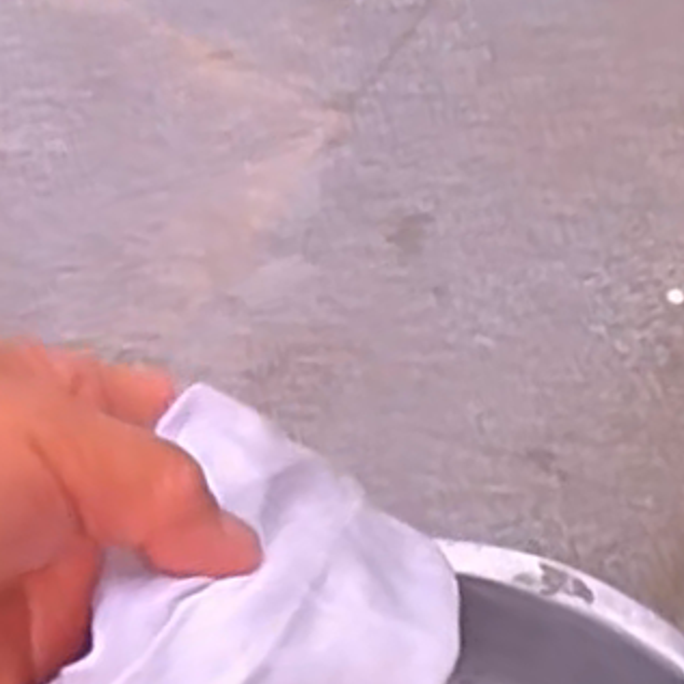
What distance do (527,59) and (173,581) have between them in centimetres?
62.1

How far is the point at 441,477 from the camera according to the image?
0.741 metres

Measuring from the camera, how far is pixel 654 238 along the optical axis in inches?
31.68

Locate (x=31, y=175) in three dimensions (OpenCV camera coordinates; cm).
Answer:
(-17.6, -9.4, 82.9)

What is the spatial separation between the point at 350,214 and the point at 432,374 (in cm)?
10.6

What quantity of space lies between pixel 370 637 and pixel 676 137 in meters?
0.586

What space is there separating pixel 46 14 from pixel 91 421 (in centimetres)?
65.8

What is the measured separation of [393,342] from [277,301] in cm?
6.7

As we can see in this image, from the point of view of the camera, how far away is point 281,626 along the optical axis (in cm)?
28.9

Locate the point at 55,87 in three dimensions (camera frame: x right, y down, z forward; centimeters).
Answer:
(-16.8, -14.8, 85.6)

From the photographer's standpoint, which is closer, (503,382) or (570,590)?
(570,590)

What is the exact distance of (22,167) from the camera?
833 millimetres

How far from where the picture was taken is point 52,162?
834 millimetres

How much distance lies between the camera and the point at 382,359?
2.533ft

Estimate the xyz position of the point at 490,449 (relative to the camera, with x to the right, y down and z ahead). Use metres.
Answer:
(0.076, 0.056, 0.745)

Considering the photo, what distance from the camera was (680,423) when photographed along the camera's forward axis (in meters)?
0.754

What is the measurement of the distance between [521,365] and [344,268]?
0.362 ft

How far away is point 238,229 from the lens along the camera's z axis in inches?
31.71

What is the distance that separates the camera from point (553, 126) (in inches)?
32.80
